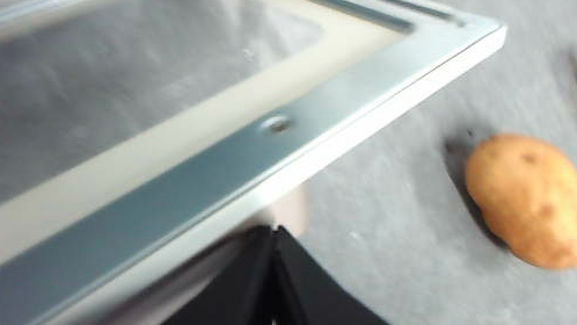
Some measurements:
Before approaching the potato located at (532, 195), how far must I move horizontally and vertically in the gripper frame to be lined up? Right 15.4 cm and down 7.2 cm
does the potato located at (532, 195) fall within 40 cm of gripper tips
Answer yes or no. Yes
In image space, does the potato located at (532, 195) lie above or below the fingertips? Above
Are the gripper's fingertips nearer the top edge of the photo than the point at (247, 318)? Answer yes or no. Yes
